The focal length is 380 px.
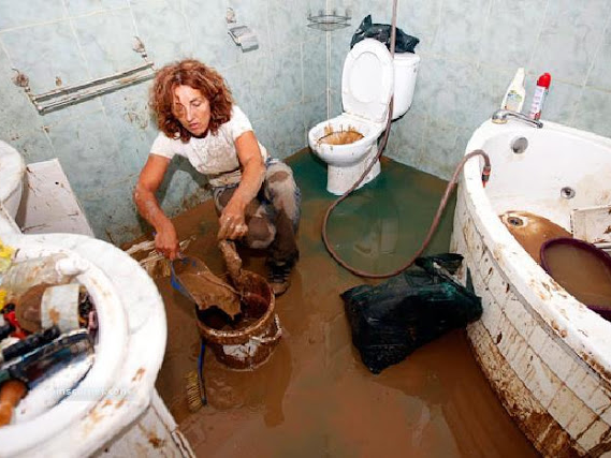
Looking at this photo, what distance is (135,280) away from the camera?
82 centimetres

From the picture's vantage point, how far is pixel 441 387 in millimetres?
1424

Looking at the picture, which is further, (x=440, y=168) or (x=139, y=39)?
(x=440, y=168)

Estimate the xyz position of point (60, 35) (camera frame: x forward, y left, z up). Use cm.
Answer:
(153, 96, 76)

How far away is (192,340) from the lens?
1.64m

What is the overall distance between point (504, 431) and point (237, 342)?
3.21 ft

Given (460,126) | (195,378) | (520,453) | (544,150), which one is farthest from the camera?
(460,126)

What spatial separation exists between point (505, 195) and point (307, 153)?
4.64 ft

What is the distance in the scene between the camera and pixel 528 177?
194cm

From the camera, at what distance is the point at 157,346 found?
2.37 ft

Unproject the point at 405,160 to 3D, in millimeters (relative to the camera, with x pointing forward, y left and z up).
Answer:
(2644, -704, 483)

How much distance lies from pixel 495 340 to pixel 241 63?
1.88m

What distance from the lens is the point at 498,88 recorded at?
1.98 meters

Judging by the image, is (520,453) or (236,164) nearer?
(520,453)

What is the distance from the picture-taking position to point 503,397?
1329 mm

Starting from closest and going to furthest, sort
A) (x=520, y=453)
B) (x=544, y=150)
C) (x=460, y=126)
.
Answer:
(x=520, y=453)
(x=544, y=150)
(x=460, y=126)

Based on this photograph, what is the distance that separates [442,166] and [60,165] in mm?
2093

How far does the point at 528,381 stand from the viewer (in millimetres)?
1165

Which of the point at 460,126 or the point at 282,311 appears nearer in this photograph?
the point at 282,311

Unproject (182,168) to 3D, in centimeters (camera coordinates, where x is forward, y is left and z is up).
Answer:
(217, 70, 34)

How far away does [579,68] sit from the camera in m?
1.69

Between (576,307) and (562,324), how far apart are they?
73mm

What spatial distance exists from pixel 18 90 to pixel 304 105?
1.64m
